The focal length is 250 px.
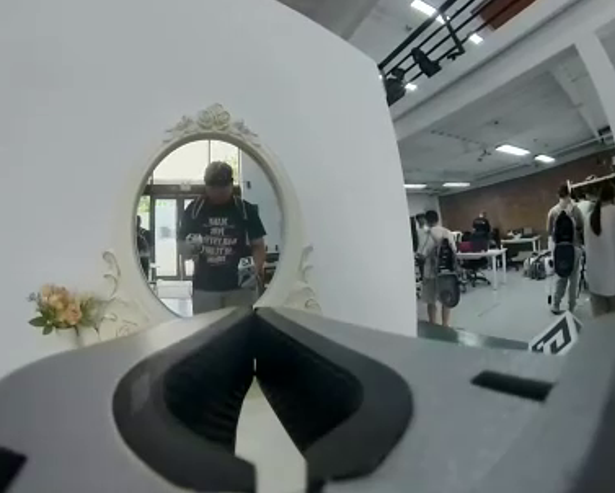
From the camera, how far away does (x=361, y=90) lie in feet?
3.151

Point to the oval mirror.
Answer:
[207,214]

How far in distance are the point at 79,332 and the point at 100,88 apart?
715 millimetres

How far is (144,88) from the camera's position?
0.531 metres

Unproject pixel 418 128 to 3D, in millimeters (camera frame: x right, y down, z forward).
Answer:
(1565, -1506, 3051)

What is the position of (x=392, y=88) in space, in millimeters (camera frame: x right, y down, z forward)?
(1459, -2379, 3395)

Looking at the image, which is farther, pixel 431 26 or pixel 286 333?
pixel 431 26

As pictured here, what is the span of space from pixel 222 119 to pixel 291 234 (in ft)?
1.355

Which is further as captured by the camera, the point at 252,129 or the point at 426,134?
the point at 426,134

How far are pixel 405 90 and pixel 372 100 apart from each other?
338.7 centimetres

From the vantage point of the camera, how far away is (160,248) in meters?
0.610

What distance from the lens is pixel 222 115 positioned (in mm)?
631

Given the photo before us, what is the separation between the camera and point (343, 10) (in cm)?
344.0

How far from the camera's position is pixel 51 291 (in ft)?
1.339

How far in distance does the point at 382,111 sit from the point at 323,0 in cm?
491.7

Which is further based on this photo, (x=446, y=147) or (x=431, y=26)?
(x=446, y=147)

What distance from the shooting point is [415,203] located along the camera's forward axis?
20.916ft

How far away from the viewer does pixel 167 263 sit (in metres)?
0.623
